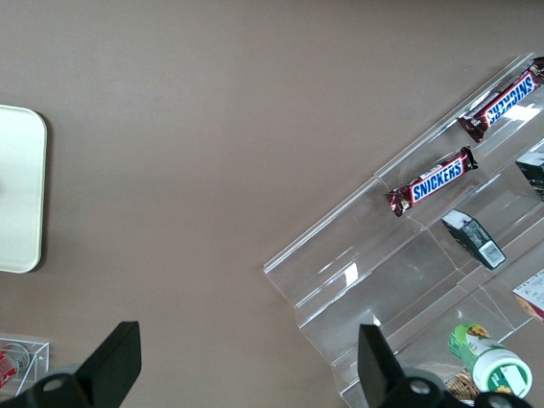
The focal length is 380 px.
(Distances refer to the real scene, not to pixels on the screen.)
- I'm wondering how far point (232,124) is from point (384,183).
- Approximately 25.1 cm
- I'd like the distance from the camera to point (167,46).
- Approximately 57.1 cm
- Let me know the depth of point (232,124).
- Approximately 58.7 cm
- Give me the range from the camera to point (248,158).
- Approximately 59.6 cm
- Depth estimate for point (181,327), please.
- Approximately 64.2 cm
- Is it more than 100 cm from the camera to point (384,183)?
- No
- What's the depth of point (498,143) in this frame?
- Approximately 55.8 cm
